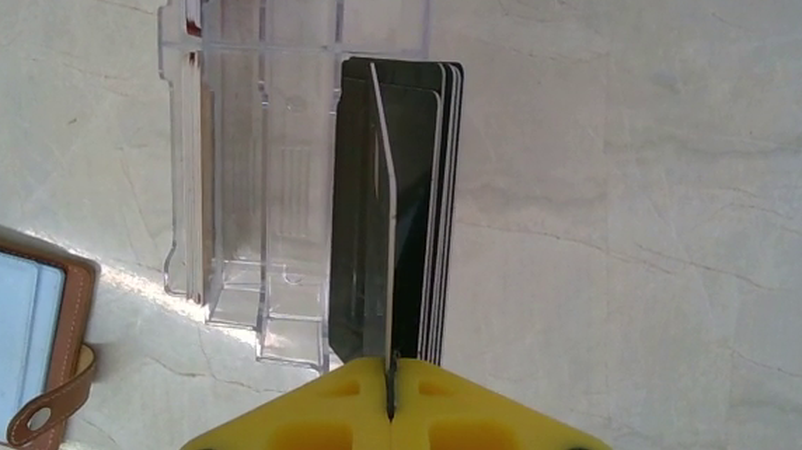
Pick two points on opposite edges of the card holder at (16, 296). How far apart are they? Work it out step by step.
Actual size ≈ 9.1 cm
Edge pixels: (15, 447), (18, 235)
Size in pixels = sqrt((18 - 15)^2 + (447 - 235)^2) = 212 px
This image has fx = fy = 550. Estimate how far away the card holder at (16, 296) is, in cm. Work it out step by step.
Distance = focal length * actual size / size in pixels = 550 * 9.1 / 212 = 23.6 cm
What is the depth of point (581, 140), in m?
0.23
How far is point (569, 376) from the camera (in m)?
0.25
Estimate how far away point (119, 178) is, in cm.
24.5
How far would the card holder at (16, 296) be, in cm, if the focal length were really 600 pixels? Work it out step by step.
Distance = focal length * actual size / size in pixels = 600 * 9.1 / 212 = 25.8 cm
